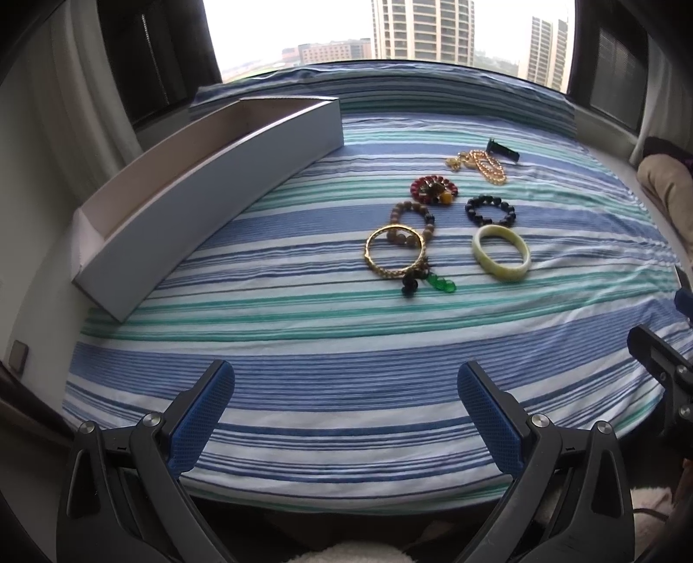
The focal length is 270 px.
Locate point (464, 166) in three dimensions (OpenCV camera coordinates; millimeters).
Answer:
(208, -208, 395)

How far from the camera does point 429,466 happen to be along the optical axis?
6.33 inches

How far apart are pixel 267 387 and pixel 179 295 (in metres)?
0.170

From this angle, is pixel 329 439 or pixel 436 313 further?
pixel 436 313

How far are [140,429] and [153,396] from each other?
0.693 ft

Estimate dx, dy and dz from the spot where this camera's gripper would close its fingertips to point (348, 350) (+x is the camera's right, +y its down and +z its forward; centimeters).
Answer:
(0.4, 2.0, 9.7)

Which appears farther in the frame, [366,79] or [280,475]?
[366,79]

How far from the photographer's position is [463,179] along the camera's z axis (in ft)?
1.209

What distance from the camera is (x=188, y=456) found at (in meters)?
0.064

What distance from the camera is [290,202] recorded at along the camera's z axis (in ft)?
1.189

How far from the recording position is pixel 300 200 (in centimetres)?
36.3

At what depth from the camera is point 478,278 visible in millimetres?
258

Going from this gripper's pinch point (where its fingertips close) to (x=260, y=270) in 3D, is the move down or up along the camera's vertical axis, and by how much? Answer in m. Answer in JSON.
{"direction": "up", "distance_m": 0.053}

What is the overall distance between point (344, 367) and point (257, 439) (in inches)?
3.81

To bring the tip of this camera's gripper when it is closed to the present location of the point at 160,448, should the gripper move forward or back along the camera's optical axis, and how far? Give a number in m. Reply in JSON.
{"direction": "back", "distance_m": 0.075}

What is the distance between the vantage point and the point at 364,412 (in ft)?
0.634

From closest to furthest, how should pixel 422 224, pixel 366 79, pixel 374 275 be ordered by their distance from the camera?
pixel 374 275 → pixel 422 224 → pixel 366 79

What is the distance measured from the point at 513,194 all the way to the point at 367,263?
0.276 m

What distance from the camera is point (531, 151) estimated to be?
43.6 centimetres

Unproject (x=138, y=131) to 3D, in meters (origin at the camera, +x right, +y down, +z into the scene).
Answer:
(-0.673, -0.508, 0.565)

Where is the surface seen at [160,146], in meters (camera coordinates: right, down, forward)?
(-0.385, -0.293, 0.404)

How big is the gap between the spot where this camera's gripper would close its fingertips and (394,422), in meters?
0.098

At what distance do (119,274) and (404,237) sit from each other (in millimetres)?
347

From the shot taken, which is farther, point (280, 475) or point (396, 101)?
point (396, 101)

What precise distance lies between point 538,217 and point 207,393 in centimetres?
42.7

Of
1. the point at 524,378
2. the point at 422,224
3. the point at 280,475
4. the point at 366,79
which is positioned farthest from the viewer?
the point at 366,79

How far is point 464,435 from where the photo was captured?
0.561ft
